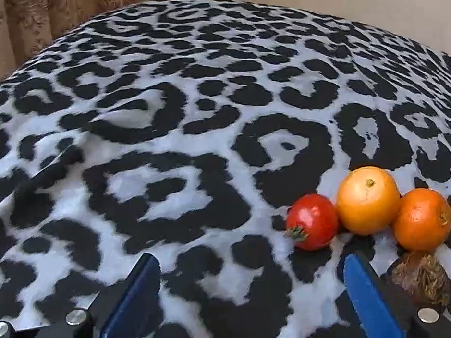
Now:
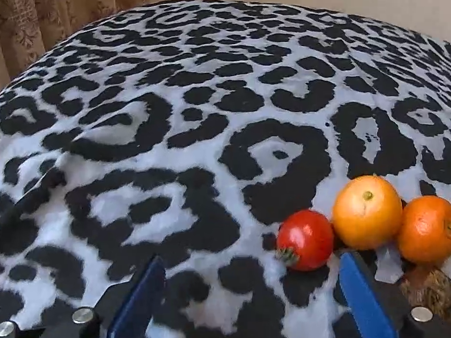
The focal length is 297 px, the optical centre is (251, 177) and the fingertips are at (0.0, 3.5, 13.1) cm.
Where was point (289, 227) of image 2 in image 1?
[298, 208]
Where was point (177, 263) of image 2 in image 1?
[192, 239]
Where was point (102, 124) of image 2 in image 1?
[119, 108]
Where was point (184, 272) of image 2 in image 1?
[199, 247]
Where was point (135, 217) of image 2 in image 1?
[151, 196]
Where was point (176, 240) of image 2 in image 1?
[191, 218]
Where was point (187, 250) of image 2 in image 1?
[202, 227]
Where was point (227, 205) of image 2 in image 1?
[240, 188]
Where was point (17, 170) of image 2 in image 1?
[33, 147]
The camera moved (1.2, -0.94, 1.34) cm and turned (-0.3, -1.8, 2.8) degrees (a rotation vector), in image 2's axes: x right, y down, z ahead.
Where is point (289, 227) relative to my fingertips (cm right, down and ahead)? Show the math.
Match in image 1: (298, 208)
Lens distortion: small
With the camera's turn undone = (298, 208) rotated by (0.3, 1.8, -2.8) degrees = (309, 204)
Parallax in y = 204 - 227 = -23 px
Pixels from centre = 204 - 177 = 27 px
Depth = (focal length × move down - pixels from centre × move ahead) / parallax = (297 × (-0.94) - 27 × 1.34) / (-23) = (-279.18 - 36.18) / (-23) = -315.36 / (-23) = 13.7 cm
Right of the camera = (x - centre x) × depth / focal length = (289 - 251) × 13.7 / 297 = 1.8 cm
Down from the camera = (y - centre y) × depth / focal length = (227 - 177) × 13.7 / 297 = 2.3 cm
Offset = (right, down, depth) - fingertips = (1.8, 2.3, 13.7) - (0.0, 3.5, 13.1) = (1.8, -1.2, 0.6) cm
If I closed now, would that point be between the fingertips? maybe
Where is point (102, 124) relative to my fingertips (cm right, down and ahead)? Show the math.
Match in image 1: (119, 108)
Lens distortion: too large to triangulate
Estimated depth ≈ 18.5 cm
Right of the camera ≈ -10.4 cm
Down from the camera ≈ -3.7 cm
Offset = (right, down, depth) - fingertips = (-10.4, -3.7, 18.5) - (0.0, 3.5, 13.1) = (-10.4, -7.2, 5.4) cm
If I closed now, would that point be between the fingertips? no
